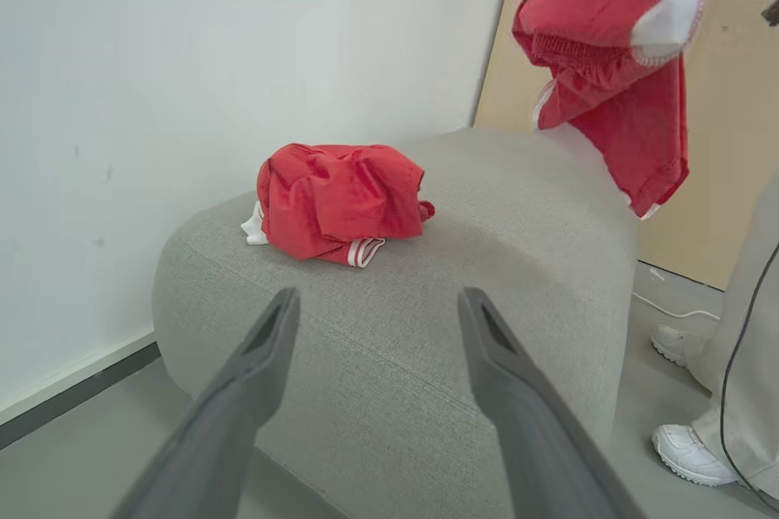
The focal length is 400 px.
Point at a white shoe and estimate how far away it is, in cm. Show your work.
Location: (687, 456)
Edge pixels: (676, 474), (705, 446)
Size in the image = sqrt((705 - 676)**2 + (474 - 446)**2) = 40 px
Real size ~ 7.0 cm
Distance from the camera = focal length * real size / size in the image = 400 * 7.0 / 40 = 70.0 cm
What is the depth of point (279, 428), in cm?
43.9
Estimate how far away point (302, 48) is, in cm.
70.9
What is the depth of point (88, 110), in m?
0.469
